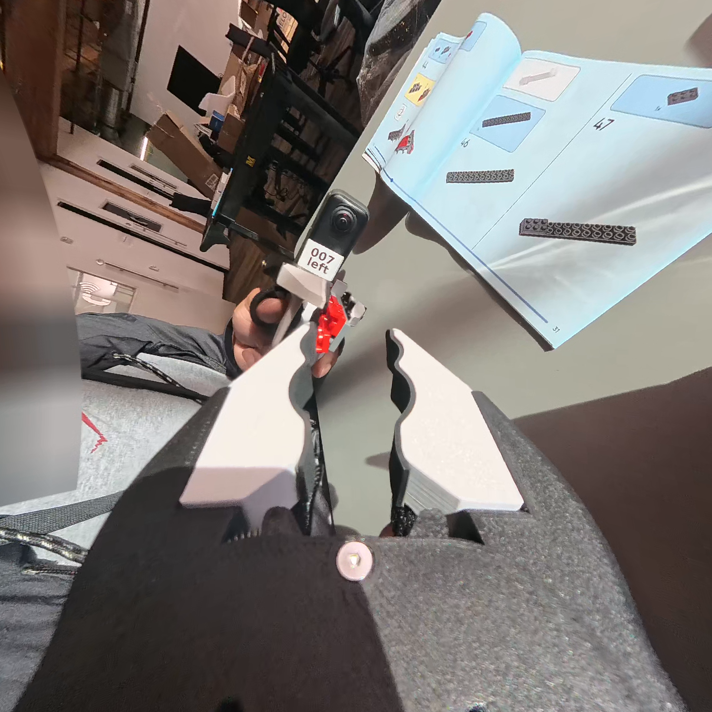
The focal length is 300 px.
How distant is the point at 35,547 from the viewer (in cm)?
19.2

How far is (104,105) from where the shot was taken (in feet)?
16.233

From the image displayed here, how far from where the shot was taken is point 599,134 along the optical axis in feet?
0.552

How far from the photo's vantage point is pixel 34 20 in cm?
345.8

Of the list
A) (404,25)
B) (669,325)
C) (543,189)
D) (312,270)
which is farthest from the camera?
(404,25)

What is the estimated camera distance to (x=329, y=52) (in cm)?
340.4

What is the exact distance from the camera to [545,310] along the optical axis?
0.550ft

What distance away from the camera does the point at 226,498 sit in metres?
0.064

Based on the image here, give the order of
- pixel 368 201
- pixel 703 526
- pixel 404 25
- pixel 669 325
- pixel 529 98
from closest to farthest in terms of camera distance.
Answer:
pixel 703 526 < pixel 669 325 < pixel 529 98 < pixel 368 201 < pixel 404 25

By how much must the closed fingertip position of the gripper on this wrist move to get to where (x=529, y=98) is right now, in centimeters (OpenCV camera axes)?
(12.3, -16.5, 5.6)

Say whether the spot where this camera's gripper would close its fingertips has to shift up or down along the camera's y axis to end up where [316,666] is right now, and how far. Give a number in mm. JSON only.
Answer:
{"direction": "down", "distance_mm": 56}

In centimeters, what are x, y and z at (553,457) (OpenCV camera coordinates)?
(9.8, 5.0, 14.8)

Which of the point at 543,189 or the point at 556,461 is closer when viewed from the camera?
the point at 556,461

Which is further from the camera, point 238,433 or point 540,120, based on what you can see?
point 540,120

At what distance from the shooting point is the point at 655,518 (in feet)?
0.383

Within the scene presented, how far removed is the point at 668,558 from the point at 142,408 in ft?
1.198

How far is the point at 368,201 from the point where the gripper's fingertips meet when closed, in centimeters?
27.0

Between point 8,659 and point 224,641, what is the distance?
9.98 inches

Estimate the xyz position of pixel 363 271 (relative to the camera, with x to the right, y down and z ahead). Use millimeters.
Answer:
(8, -94, 332)

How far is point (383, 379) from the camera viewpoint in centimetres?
26.2

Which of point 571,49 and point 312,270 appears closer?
point 571,49

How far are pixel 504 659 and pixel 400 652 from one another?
1.4cm

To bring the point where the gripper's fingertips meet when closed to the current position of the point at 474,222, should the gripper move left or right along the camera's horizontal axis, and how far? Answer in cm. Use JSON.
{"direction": "right", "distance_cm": 9.0}

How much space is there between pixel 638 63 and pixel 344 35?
446.7 cm

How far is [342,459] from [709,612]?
0.726 feet

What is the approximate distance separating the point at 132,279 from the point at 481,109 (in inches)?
193.24

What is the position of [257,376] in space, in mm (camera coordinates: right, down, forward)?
(-32, 7, 98)
